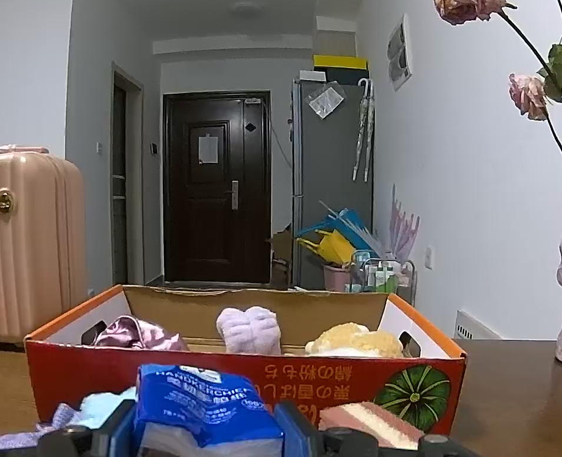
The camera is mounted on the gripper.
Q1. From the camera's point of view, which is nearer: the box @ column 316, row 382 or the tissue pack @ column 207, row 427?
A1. The tissue pack.

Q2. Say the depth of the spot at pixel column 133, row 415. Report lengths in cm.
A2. 11.4 centimeters.

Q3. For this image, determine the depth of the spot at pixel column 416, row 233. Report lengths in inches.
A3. 80.6 inches.

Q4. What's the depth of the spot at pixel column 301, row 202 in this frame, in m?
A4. 3.075 meters.

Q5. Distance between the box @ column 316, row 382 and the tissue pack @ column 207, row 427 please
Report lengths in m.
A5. 0.179 meters.

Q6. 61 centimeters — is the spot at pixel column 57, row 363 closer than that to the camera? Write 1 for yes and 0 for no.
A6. 1

